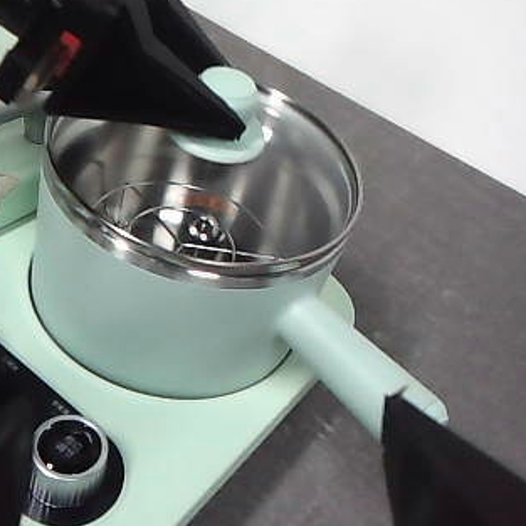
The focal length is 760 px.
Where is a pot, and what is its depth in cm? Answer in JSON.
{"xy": [157, 284], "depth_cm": 32.6}
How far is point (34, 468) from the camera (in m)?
0.31
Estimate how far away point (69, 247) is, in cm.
34.3
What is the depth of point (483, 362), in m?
0.53
